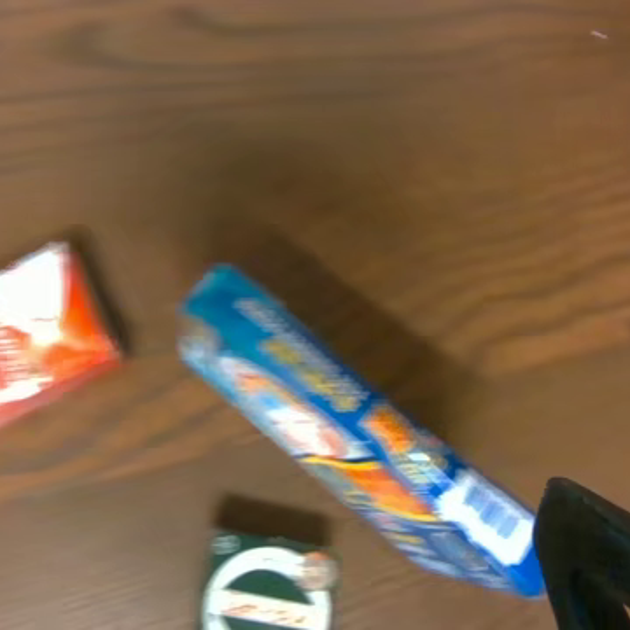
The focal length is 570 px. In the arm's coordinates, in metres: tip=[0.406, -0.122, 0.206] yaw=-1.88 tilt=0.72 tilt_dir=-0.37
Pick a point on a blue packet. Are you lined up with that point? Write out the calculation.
Blue packet: at (440, 510)
Spot straight below the gripper: (232, 496)
Gap right in the picture ≈ 0.074 m
Gap up in the picture ≈ -0.003 m
Picture right, in the arm's axes = (cos(yaw), sin(yaw)) = (cos(-1.88), sin(-1.88)) = (-0.304, -0.953)
Picture up, in the arm's axes = (-sin(yaw), cos(yaw)) = (0.953, -0.304)
Move = gap right × picture right + gap up × picture up = 0.074 × (-0.304, -0.953) + (-0.003) × (0.953, -0.304) = (-0.025, -0.070) m
Goal = tip + move = (0.406, -0.122) + (-0.025, -0.070) = (0.381, -0.192) m
Distance to move = √((-0.025)² + (-0.070)²) = 0.074 m
Lined up (within 0.02 m)? 0.074 ≥ 0.02, so no
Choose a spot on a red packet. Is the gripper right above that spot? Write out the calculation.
Red packet: at (16, 338)
Spot straight below the gripper: (232, 496)
Gap right in the picture ≈ -0.109 m
Gap up in the picture ≈ 0.074 m
Picture right, in the arm's axes = (cos(yaw), sin(yaw)) = (cos(-1.88), sin(-1.88)) = (-0.304, -0.953)
Picture up, in the arm's axes = (-sin(yaw), cos(yaw)) = (0.953, -0.304)
Move = gap right × picture right + gap up × picture up = -0.109 × (-0.304, -0.953) + 0.074 × (0.953, -0.304) = (0.104, 0.081) m
Goal = tip + move = (0.406, -0.122) + (0.104, 0.081) = (0.510, -0.041) m
Distance to move = √(0.104² + 0.081²) = 0.132 m
Lined up (within 0.02 m)? 0.132 ≥ 0.02, so no
